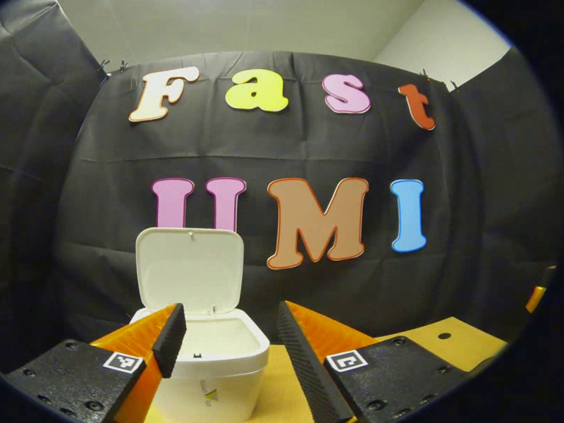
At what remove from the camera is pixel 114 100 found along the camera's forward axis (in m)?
0.650

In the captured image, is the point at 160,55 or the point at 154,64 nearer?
the point at 154,64

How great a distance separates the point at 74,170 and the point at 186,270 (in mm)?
729

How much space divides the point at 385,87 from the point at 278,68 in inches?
17.78

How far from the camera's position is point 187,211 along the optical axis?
65.3cm

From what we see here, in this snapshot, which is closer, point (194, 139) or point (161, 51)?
point (194, 139)

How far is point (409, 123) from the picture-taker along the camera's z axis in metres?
0.704

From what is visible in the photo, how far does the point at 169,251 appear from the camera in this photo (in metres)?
0.334

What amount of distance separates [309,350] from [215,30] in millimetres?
2257

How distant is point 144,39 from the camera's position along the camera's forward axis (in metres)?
1.186

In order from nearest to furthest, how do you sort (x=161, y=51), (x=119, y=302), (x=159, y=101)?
(x=119, y=302)
(x=159, y=101)
(x=161, y=51)

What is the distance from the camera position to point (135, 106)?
26.05 inches

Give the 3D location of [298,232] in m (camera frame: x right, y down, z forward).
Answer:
(0.050, 0.070, 0.658)

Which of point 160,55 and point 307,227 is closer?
point 307,227

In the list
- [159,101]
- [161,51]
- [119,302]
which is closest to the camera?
[119,302]

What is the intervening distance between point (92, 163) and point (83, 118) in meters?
0.288

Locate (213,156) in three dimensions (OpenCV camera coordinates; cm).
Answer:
(-21.5, -20.1, 66.4)

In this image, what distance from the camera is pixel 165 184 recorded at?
2.106ft

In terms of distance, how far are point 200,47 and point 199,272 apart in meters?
2.241

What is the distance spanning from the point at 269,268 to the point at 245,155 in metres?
0.404

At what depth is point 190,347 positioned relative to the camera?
0.334 meters

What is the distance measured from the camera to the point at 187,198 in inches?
25.71

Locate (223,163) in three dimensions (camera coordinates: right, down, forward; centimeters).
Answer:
(-17.9, -17.2, 66.3)
